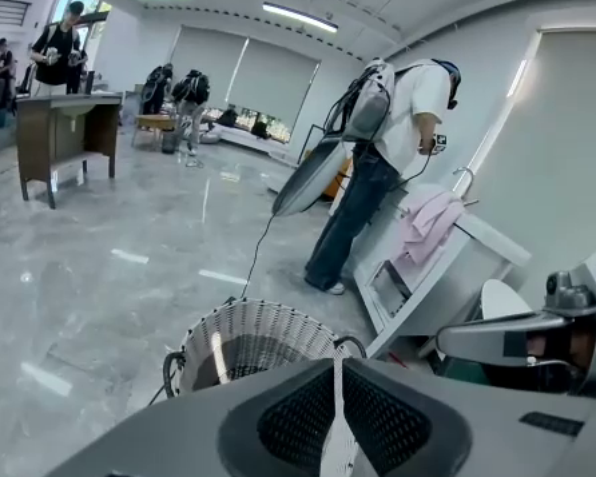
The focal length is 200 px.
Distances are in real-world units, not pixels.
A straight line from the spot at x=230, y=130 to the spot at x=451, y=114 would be 14.6 feet long.
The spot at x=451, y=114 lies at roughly 4.1 feet from the camera.
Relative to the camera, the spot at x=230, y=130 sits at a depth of 14.5 feet.
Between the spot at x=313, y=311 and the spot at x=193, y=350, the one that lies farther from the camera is the spot at x=313, y=311.
